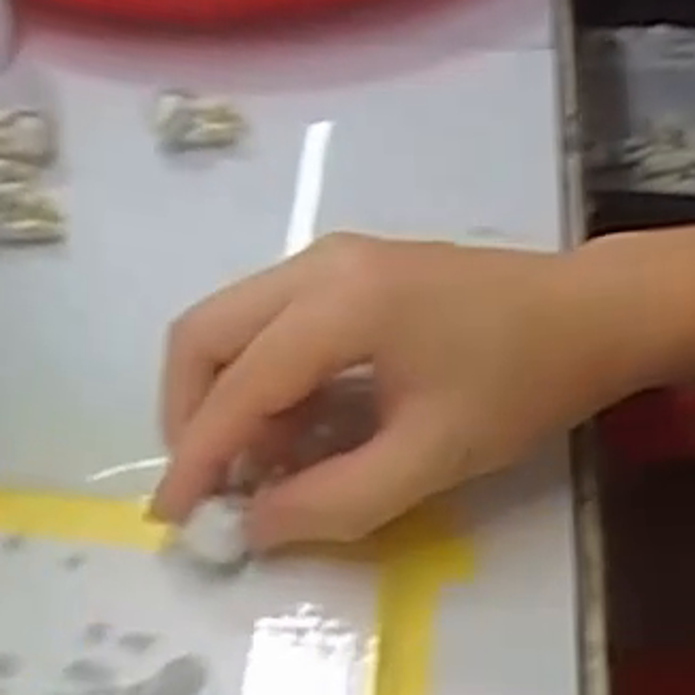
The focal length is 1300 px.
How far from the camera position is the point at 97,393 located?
1.673ft

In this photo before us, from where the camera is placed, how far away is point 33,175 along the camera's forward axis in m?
0.45

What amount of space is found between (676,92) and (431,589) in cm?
67.8

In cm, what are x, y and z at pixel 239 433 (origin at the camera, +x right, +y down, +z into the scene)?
(-2.7, 2.1, 32.2)

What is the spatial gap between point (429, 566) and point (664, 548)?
2.180 ft

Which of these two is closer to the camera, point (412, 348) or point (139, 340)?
point (412, 348)

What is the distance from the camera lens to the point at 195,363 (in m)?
0.34

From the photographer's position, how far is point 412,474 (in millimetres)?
323

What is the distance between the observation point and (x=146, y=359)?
506 mm

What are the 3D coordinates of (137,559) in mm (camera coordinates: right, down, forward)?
(-53, 53, 334)

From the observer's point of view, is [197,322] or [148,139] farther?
[148,139]

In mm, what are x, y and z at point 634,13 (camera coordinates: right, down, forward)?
(203, -237, 914)

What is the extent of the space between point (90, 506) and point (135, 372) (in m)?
0.16

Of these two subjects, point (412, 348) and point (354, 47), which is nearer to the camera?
point (412, 348)

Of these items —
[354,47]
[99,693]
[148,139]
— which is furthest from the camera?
[354,47]

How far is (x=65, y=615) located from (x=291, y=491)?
0.06 m

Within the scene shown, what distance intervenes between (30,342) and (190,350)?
181 millimetres

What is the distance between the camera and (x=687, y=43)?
3.054 feet

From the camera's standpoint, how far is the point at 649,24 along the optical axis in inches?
36.32

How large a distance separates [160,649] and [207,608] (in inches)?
0.58

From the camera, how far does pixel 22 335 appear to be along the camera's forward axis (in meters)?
0.49

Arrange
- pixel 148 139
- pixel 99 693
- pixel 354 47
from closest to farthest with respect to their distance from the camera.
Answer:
1. pixel 99 693
2. pixel 148 139
3. pixel 354 47

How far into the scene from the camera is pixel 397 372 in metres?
0.32
